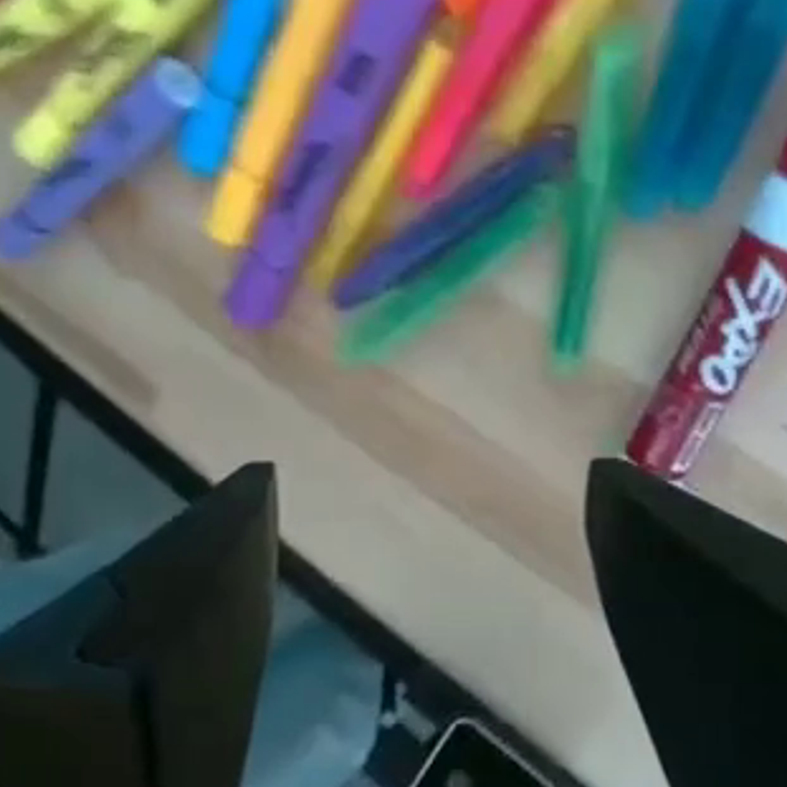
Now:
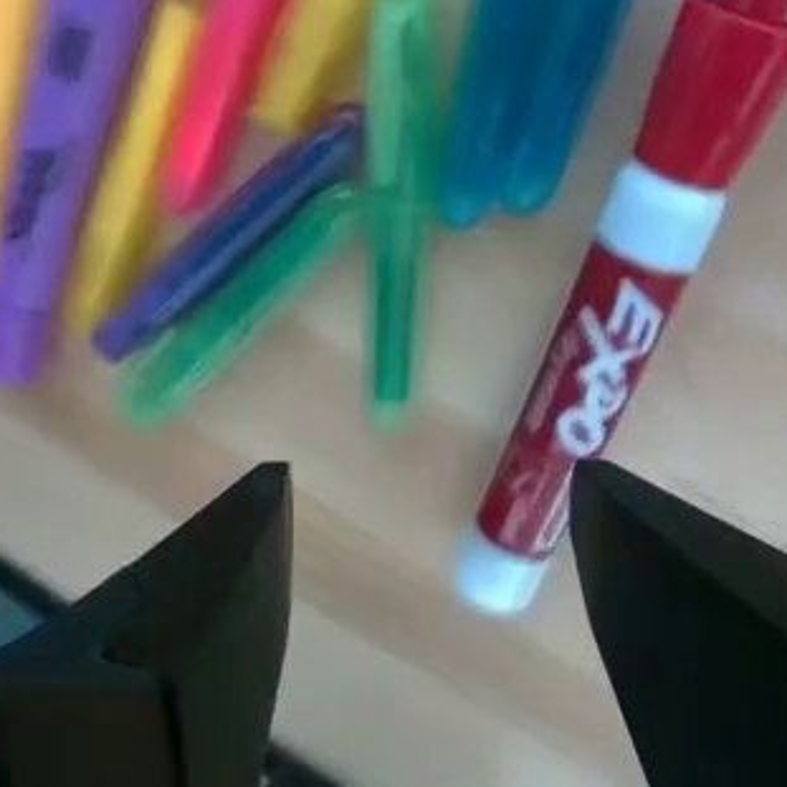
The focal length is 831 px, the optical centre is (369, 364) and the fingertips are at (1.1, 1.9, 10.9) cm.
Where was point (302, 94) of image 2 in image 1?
[527, 114]
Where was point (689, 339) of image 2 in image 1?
out of view
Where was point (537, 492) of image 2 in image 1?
[679, 422]
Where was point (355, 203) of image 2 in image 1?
[557, 198]
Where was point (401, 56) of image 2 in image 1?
[609, 90]
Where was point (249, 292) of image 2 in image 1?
[463, 261]
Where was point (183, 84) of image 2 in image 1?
[432, 103]
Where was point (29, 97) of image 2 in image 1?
[314, 104]
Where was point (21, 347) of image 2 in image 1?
[268, 296]
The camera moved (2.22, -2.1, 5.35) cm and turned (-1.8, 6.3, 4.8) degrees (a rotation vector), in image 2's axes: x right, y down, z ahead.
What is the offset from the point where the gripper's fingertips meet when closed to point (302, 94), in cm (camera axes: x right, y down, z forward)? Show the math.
Same point in image 1: (527, 114)
Lens distortion: small
Without the rotation = (527, 114) rotated by (1.8, -6.3, -4.8) degrees = (413, 80)
Disparity in x = 413 - 302 = 111 px
Pixels from centre = 413 - 369 = 44 px
Depth = (focal length · move right - pixels from centre · move ahead) / disparity = (831 · 2.22 - 44 · 5.35) / 111 = (1844.82 - 235.4) / 111 = 1609.42 / 111 = 14.5 cm
Right of the camera = (x - centre x) · depth / focal length = (302 - 369) · 14.5 / 831 = -1.2 cm
Down from the camera = (y - centre y) · depth / focal length = (94 - 364) · 14.5 / 831 = -4.7 cm
From the fingertips = (right, down, depth) - fingertips = (-1.2, -4.7, 14.5) - (1.1, 1.9, 10.9) = (-2.3, -6.6, 3.6) cm
Between the fingers? no
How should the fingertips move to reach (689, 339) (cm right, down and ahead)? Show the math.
Same point in image 1: out of view, so can't triangulate
Estimated depth ≈ 14.4 cm
Right of the camera = (x - centre x) · depth / focal length = (689 - 369) · 14.4 / 831 = 5.5 cm
Down from the camera = (y - centre y) · depth / focal length = (339 - 364) · 14.4 / 831 = -0.4 cm
From the fingertips = (right, down, depth) - fingertips = (5.5, -0.4, 14.4) - (1.1, 1.9, 10.9) = (4.4, -2.3, 3.5) cm
Between the fingers? no
